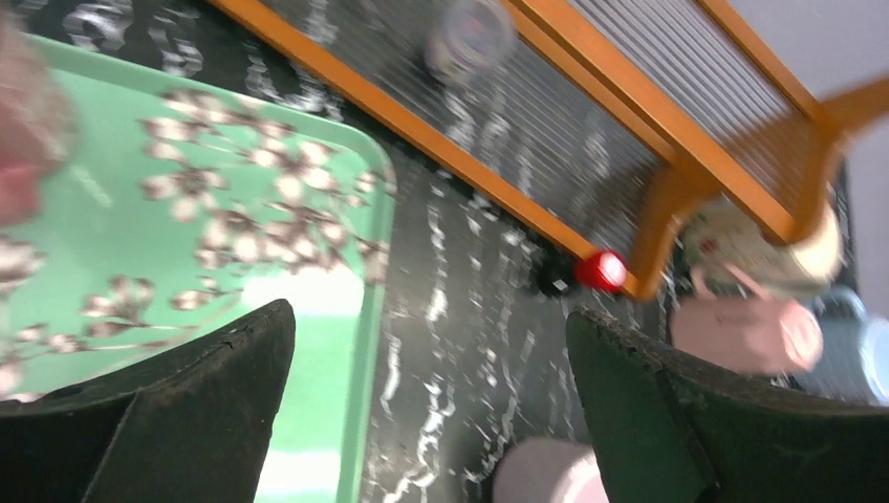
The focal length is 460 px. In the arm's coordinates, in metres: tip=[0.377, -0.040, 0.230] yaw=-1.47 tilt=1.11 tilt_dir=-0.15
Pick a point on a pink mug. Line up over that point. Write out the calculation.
Pink mug: pixel (754, 334)
Spot straight below the gripper: (307, 322)
Gap right in the picture ≈ 0.400 m
Gap up in the picture ≈ -0.008 m
Picture right, in the arm's axes = (cos(yaw), sin(yaw)) = (cos(-1.47), sin(-1.47)) = (0.101, -0.995)
Picture up, in the arm's axes = (-sin(yaw), cos(yaw)) = (0.995, 0.101)
Move = gap right × picture right + gap up × picture up = 0.400 × (0.101, -0.995) + (-0.008) × (0.995, 0.101) = (0.032, -0.399) m
Target = tip + move = (0.377, -0.040) + (0.032, -0.399) = (0.409, -0.439) m
Distance to move = √(0.032² + (-0.399)²) = 0.400 m
Lined up before moving (within 0.02 m)? 0.400 ≥ 0.02, so no
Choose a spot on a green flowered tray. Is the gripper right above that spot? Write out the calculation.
Green flowered tray: pixel (217, 214)
Spot straight below the gripper: (307, 322)
Gap right in the picture ≈ -0.066 m
Gap up in the picture ≈ 0.074 m
Picture right, in the arm's axes = (cos(yaw), sin(yaw)) = (cos(-1.47), sin(-1.47)) = (0.101, -0.995)
Picture up, in the arm's axes = (-sin(yaw), cos(yaw)) = (0.995, 0.101)
Move = gap right × picture right + gap up × picture up = -0.066 × (0.101, -0.995) + 0.074 × (0.995, 0.101) = (0.067, 0.073) m
Target = tip + move = (0.377, -0.040) + (0.067, 0.073) = (0.444, 0.033) m
Distance to move = √(0.067² + 0.073²) = 0.099 m
Lined up (within 0.02 m)? 0.099 ≥ 0.02, so no
